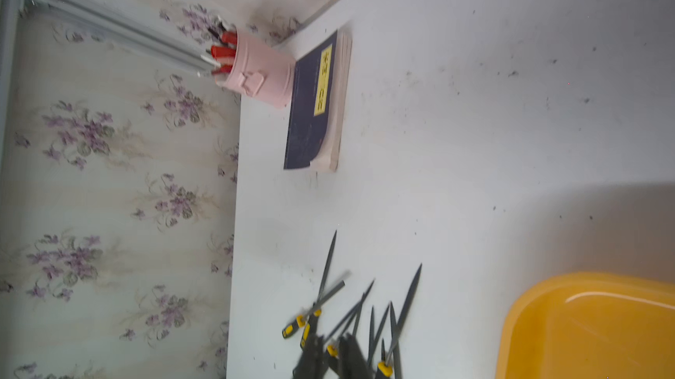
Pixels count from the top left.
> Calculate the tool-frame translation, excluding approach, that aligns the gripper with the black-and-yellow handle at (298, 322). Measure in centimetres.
Move 4.2 centimeters left and 24.6 centimeters down.
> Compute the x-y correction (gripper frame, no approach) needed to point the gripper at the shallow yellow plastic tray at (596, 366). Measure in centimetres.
Shift 18.8 centimeters right and 8.9 centimeters down.
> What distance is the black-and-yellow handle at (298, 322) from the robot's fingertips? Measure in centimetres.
Estimated at 33.1 centimeters.
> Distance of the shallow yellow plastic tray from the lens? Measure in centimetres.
18.1 centimeters or so.
